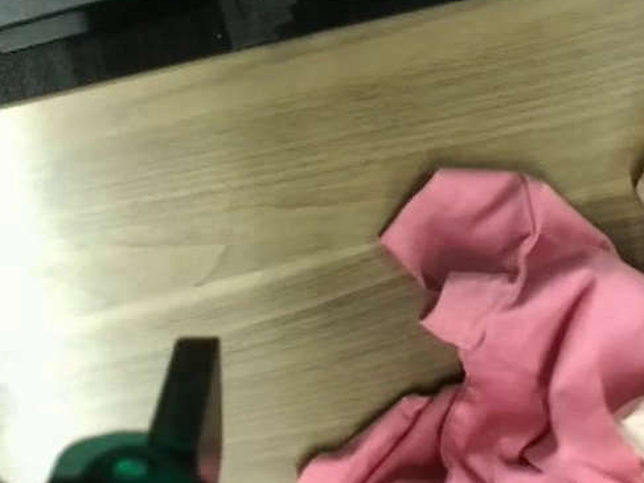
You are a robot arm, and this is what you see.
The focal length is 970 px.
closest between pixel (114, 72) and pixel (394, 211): Pixel (394, 211)
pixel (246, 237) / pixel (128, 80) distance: 96 millimeters
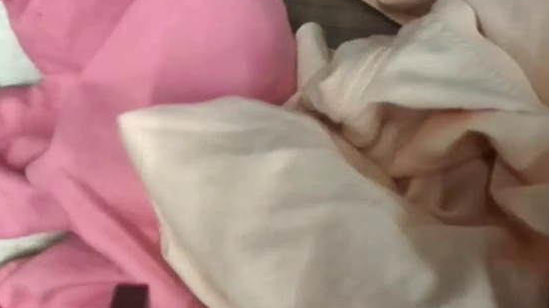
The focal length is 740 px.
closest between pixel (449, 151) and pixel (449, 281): Pixel (449, 281)
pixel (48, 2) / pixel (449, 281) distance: 158 millimeters
